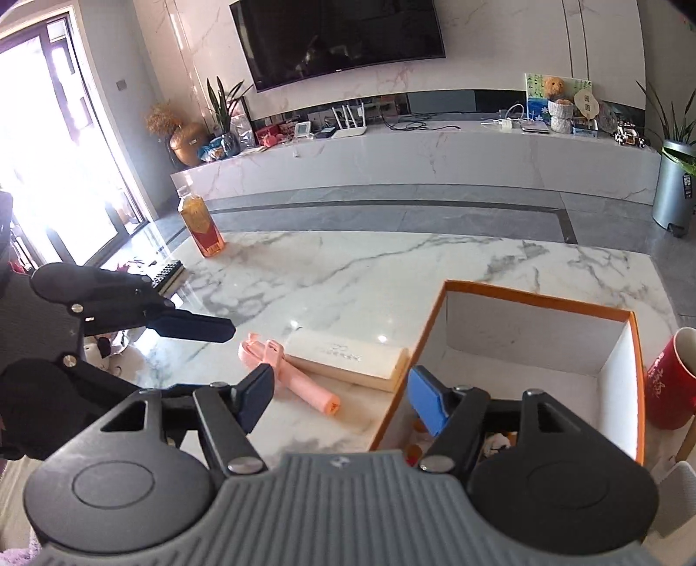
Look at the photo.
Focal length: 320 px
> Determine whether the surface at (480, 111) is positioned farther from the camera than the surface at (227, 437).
Yes.
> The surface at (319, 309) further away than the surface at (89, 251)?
No.
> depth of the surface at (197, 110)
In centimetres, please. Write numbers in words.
Two hundred thirty centimetres.
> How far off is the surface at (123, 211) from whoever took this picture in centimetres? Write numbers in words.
Two hundred eighty-one centimetres.
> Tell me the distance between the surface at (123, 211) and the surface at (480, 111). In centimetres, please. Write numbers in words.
Three hundred thirty-eight centimetres.
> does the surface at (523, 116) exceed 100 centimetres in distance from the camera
Yes.
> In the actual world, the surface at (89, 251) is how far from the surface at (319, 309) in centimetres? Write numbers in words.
Two hundred ninety-six centimetres.
